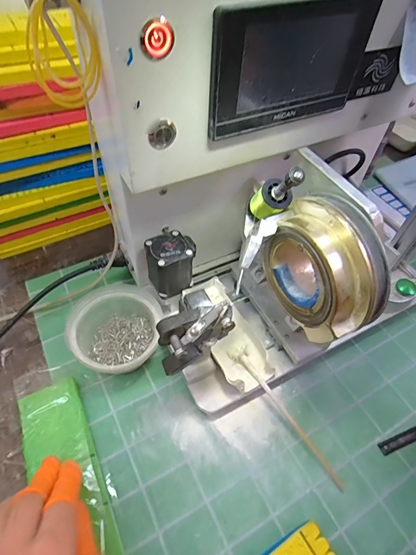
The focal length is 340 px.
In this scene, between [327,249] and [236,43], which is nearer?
[236,43]

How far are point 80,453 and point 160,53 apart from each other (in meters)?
0.329

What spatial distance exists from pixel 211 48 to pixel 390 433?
387 millimetres

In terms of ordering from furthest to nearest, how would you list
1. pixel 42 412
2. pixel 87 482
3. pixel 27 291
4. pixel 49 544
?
pixel 27 291 → pixel 42 412 → pixel 87 482 → pixel 49 544

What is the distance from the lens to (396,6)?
271mm

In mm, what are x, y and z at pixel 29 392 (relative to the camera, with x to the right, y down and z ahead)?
(-185, 119, 357)

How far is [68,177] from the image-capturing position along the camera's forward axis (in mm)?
443

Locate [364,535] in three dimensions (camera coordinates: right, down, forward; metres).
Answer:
(0.139, 0.228, 0.305)

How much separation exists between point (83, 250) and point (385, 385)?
42.3 cm

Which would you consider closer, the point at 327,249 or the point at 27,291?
the point at 327,249

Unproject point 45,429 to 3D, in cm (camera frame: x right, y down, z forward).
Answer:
(-15.5, 14.4, 32.8)

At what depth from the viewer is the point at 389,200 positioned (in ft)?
1.913

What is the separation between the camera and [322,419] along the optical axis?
36.5 centimetres

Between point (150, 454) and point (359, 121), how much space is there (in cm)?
38.8

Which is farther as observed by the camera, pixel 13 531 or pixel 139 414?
pixel 139 414

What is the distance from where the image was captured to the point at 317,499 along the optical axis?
319 millimetres

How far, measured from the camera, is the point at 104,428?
13.54 inches

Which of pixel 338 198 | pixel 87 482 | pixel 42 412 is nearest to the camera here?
pixel 338 198

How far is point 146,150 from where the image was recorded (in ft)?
0.837

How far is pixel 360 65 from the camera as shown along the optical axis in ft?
0.956

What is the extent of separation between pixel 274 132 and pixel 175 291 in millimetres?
189

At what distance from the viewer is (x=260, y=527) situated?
0.303 m

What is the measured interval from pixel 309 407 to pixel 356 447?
5.6 centimetres
